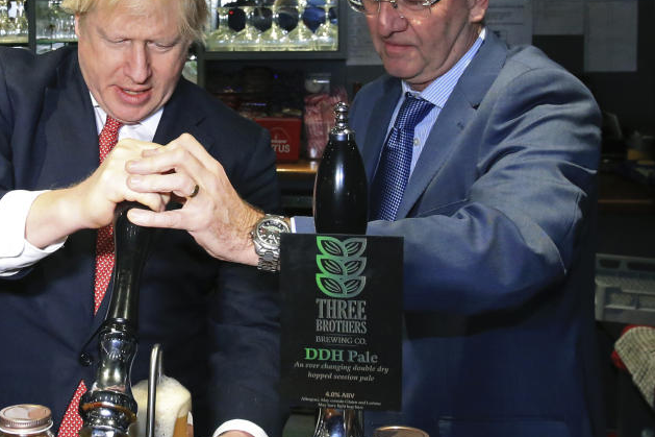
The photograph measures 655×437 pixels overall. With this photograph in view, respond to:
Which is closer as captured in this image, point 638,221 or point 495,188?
point 495,188

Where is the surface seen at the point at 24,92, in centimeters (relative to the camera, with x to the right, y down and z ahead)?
(-55, -23, 180)

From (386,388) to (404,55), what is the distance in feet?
3.02

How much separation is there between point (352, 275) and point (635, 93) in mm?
4969

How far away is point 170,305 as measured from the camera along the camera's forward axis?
1.82m

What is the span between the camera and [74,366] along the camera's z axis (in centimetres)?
170

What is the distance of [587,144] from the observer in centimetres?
157

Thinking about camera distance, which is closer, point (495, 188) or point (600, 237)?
point (495, 188)

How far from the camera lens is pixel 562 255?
4.83 feet

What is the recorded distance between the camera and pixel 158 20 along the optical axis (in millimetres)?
1676

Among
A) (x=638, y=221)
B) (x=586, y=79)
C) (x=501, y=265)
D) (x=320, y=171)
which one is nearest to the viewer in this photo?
(x=320, y=171)

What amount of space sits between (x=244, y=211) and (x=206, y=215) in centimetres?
5

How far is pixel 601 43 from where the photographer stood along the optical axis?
222 inches

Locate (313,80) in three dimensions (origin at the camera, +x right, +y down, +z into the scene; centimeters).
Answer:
(-7, -75, 540)

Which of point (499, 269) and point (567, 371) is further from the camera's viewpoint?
point (567, 371)

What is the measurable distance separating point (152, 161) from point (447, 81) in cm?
75

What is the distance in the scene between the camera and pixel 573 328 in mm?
1724

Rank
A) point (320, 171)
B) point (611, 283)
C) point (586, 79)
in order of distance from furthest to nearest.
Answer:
point (586, 79) > point (611, 283) > point (320, 171)

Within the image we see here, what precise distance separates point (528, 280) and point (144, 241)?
53 centimetres

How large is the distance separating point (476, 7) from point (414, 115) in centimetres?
23

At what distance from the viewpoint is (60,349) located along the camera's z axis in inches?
67.5

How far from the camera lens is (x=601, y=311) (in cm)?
290

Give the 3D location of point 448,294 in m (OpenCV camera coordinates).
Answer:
(0.16, 0.10, 1.35)
